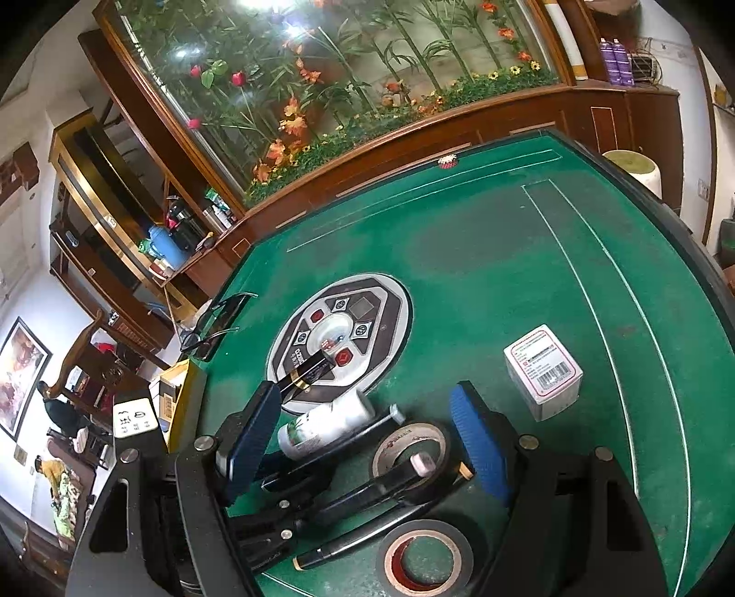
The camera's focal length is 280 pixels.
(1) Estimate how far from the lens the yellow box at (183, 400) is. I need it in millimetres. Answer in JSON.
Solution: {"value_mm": 322}
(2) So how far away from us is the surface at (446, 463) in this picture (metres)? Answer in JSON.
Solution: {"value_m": 0.141}
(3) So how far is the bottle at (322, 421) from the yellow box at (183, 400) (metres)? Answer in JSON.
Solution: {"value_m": 0.265}
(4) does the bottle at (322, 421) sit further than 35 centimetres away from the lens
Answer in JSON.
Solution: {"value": false}
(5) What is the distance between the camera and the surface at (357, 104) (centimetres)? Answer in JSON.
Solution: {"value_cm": 100.6}
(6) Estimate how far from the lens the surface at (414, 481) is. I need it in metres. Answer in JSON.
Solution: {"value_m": 0.138}
